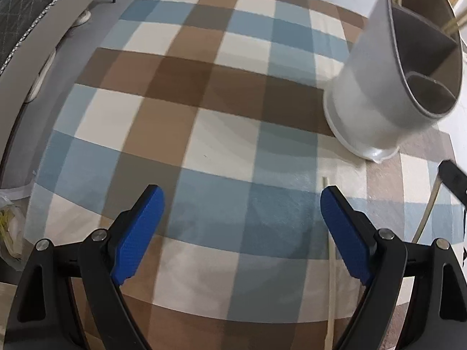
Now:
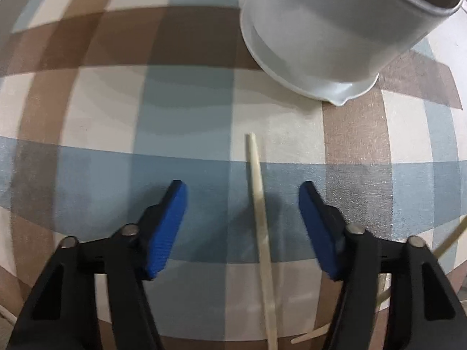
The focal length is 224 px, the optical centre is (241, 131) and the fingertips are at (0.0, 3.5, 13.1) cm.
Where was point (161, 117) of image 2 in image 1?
[272, 159]
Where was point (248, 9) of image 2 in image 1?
[332, 96]
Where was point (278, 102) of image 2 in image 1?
[342, 158]
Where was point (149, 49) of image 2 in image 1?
[260, 109]
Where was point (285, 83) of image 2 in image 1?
[348, 147]
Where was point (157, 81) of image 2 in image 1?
[268, 134]
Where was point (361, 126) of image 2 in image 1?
[387, 177]
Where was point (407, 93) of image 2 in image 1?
[416, 156]
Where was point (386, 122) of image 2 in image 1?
[402, 175]
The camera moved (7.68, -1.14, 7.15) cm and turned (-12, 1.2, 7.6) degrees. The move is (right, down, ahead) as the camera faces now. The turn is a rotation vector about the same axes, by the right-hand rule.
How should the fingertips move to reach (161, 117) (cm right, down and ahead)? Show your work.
Same point in image 1: (272, 159)
Lens distortion: small
Without the rotation = (272, 159) rotated by (12, -1.2, -7.6) degrees = (267, 108)
Disparity in x = 267 - 161 = 106 px
Pixels from centre = 267 - 241 = 26 px
Depth = (focal length · move right - pixels from centre · move ahead) / disparity = (224 · 7.68 - 26 · 7.15) / 106 = (1720.32 - 185.9) / 106 = 1534.42 / 106 = 14.5 cm
Right of the camera ≈ -5.4 cm
Down from the camera ≈ -1.0 cm
From the fingertips = (right, down, depth) - fingertips = (-5.4, -1.0, 14.5) - (0.0, 3.5, 13.1) = (-5.4, -4.5, 1.4) cm
Between the fingers? no
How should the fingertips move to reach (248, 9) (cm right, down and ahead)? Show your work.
Same point in image 1: (332, 96)
Lens distortion: too large to triangulate
Estimated depth ≈ 13.6 cm
Right of the camera ≈ 0.5 cm
Down from the camera ≈ -8.3 cm
From the fingertips = (right, down, depth) - fingertips = (0.5, -8.3, 13.6) - (0.0, 3.5, 13.1) = (0.5, -11.8, 0.5) cm
Between the fingers? no
